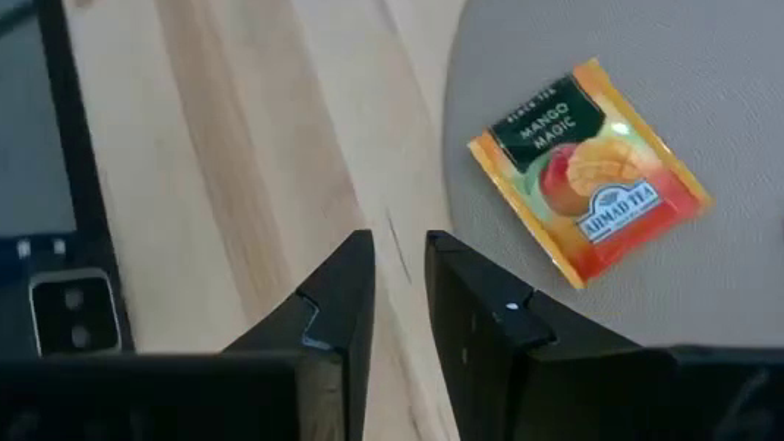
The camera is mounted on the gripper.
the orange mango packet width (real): 64 mm
